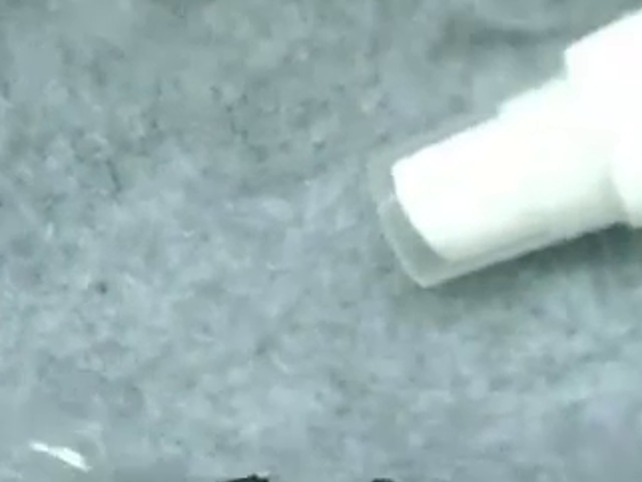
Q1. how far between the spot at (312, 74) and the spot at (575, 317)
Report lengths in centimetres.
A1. ~4.4 cm

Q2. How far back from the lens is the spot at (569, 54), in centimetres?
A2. ~8.9 cm

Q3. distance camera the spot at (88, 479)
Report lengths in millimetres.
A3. ~129 mm

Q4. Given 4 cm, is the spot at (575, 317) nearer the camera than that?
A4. No

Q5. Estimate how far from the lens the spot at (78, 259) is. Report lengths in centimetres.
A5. ~12.6 cm

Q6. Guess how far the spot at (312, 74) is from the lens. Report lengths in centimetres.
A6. ~11.4 cm

